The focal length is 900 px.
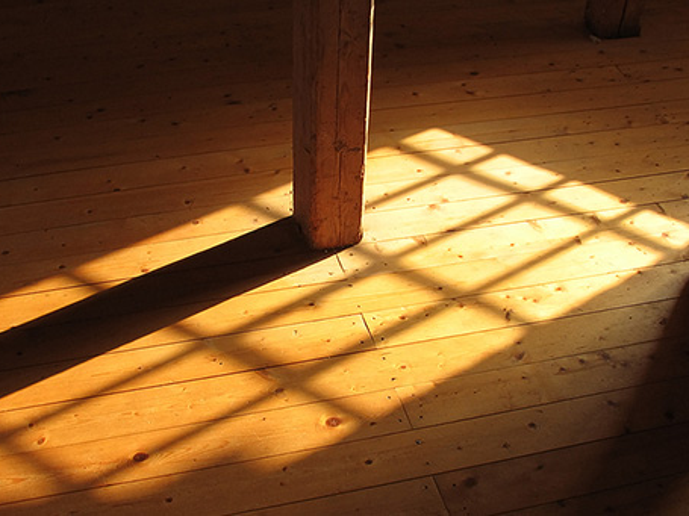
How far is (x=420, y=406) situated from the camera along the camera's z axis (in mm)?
2255

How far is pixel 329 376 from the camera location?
2328 mm

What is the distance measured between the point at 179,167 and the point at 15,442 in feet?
4.04

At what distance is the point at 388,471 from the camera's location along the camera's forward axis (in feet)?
6.86

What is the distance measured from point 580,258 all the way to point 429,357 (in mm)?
677

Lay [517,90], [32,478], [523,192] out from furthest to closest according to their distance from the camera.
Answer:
[517,90]
[523,192]
[32,478]

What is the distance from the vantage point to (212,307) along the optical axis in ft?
8.28

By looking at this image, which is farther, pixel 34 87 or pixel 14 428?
pixel 34 87

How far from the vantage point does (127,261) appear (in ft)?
8.76

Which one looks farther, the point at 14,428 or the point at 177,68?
the point at 177,68

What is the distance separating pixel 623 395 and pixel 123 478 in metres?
1.26

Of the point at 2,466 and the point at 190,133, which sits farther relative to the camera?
the point at 190,133

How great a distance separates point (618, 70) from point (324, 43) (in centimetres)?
187

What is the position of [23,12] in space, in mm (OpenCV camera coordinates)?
(-1433, -1095, 3993)

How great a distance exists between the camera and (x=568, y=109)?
3.48 m

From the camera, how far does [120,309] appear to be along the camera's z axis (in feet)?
8.23

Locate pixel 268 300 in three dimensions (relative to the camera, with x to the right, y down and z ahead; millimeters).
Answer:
(-216, 121, 2553)

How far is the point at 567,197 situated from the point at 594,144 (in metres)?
0.38

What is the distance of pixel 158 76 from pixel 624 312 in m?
2.05

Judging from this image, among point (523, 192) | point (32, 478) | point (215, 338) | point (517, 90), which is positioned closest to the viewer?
point (32, 478)

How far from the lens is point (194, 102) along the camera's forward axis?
3.44 meters

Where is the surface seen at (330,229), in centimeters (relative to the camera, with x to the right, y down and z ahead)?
(-4, -9, 270)

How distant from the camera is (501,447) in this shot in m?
2.17
